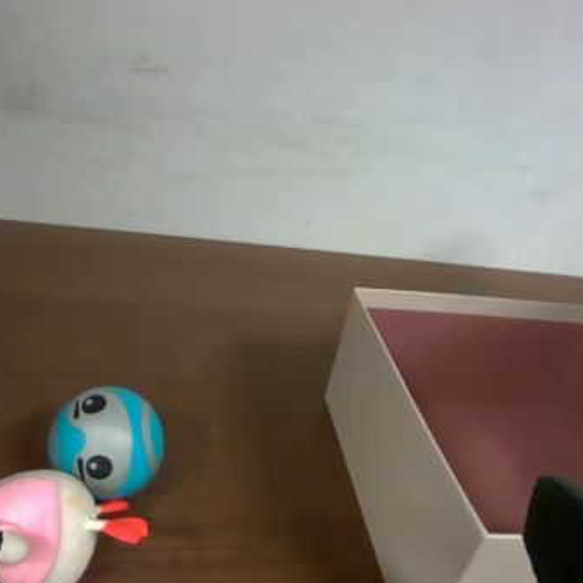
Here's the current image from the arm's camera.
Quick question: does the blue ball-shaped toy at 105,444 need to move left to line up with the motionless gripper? no
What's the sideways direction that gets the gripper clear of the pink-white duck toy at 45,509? right
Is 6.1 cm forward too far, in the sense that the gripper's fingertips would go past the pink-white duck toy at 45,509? no
